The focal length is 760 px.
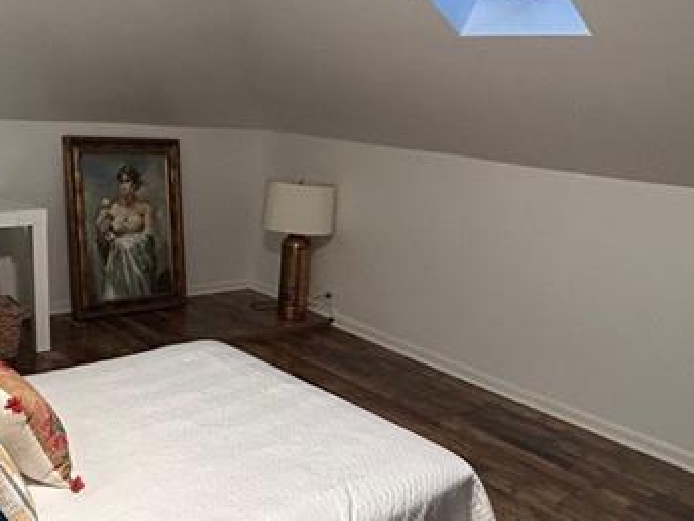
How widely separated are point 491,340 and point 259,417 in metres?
1.91

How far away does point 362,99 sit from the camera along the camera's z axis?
3.80 m

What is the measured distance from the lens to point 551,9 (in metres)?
2.80

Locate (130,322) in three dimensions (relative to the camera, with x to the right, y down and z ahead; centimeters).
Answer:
(-121, 34, 413)

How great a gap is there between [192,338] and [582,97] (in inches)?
85.1

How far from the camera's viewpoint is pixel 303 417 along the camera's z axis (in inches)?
82.9

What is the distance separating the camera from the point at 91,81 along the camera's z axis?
12.3ft

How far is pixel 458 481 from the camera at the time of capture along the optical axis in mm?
1966

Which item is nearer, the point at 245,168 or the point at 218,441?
the point at 218,441

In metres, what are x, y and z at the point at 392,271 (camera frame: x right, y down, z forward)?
(0.23, 0.06, 4.16)

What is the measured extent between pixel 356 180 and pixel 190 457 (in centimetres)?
269

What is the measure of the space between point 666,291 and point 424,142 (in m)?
1.30

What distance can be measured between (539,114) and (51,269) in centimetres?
267

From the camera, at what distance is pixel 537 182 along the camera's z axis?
3.53m

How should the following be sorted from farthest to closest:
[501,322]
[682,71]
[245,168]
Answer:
1. [245,168]
2. [501,322]
3. [682,71]

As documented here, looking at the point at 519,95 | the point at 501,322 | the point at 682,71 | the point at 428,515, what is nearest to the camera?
the point at 428,515

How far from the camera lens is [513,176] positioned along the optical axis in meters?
3.61

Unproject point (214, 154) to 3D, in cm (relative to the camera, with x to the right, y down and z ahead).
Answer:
(-82, -65, 466)

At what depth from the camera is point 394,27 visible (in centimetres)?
313

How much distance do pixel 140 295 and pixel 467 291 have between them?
6.02 feet

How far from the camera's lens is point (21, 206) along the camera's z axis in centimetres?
345

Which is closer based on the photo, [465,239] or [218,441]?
[218,441]
